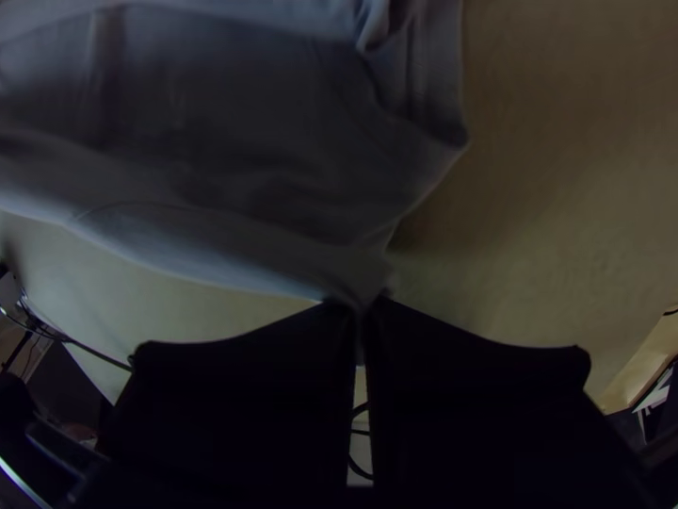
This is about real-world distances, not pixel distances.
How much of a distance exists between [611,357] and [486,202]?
284 millimetres

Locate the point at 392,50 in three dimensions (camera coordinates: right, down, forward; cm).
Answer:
(2.1, -8.2, 11.1)

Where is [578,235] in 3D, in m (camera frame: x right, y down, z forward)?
(0.163, -0.008, 0.177)

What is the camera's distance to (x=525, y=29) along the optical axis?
11.4 centimetres

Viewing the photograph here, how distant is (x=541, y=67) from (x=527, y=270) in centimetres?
13.6

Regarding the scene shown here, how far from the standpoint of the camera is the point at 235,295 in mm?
242

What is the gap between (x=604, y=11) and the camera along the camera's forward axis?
0.093 m

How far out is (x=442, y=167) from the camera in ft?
0.493

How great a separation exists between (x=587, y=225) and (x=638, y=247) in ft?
0.236

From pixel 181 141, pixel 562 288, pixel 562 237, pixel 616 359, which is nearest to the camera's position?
pixel 181 141

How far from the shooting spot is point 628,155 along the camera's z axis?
13.9cm

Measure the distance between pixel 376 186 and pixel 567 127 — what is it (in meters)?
0.118

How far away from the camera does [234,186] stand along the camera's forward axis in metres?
0.153

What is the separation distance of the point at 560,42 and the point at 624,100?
6.0cm

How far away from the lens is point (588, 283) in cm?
20.0

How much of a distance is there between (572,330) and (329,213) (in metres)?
0.244

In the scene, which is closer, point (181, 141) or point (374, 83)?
point (374, 83)

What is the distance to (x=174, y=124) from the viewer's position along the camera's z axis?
0.142m

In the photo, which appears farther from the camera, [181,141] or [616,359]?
[616,359]

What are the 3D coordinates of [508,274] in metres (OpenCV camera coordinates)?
(0.116, 0.017, 0.203)

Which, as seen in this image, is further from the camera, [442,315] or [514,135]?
[442,315]

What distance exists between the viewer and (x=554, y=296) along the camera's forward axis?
0.690 ft

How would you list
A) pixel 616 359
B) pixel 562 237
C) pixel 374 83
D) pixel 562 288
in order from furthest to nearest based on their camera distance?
pixel 616 359, pixel 562 288, pixel 562 237, pixel 374 83
